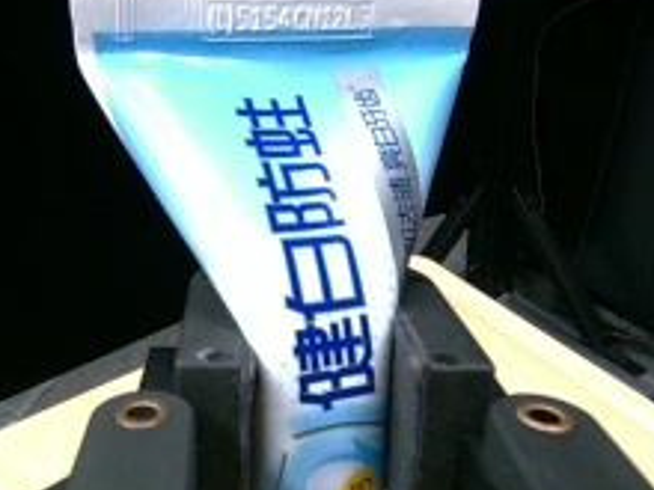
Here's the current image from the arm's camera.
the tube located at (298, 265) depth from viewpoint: 8.2 cm.
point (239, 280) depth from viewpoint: 8.1 cm.
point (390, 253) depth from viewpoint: 8.6 cm.
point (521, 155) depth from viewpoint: 138.7 cm.
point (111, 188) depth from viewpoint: 98.7 cm.
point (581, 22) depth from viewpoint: 120.8 cm.
